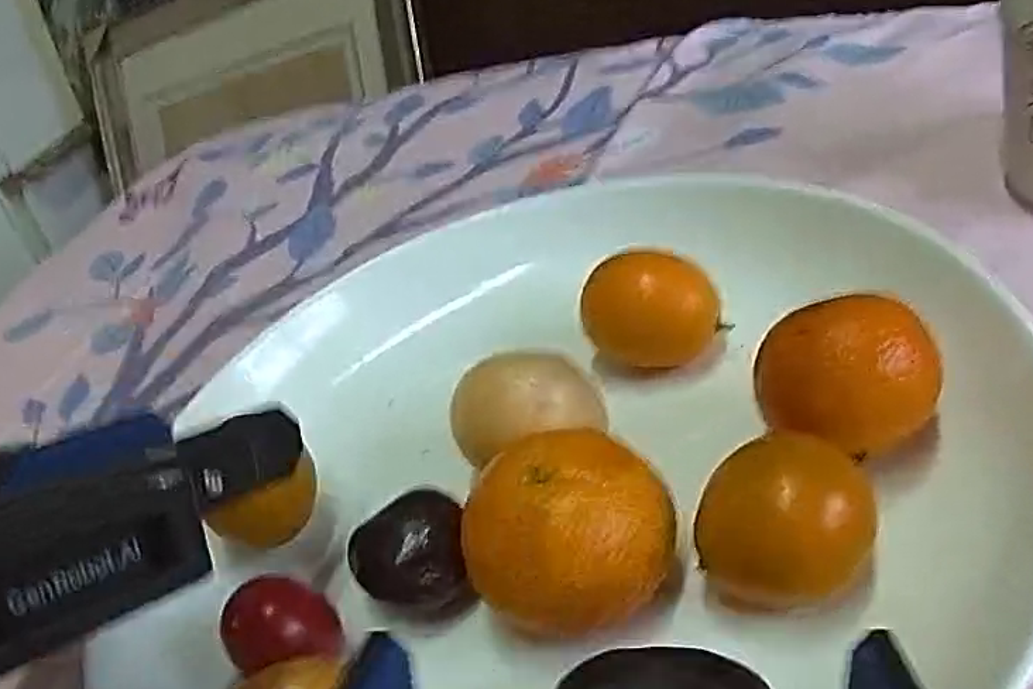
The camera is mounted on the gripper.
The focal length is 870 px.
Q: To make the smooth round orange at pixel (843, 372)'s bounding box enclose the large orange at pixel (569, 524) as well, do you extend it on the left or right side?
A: Left.
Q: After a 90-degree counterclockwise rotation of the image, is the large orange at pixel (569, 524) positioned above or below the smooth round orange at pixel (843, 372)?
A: Below.
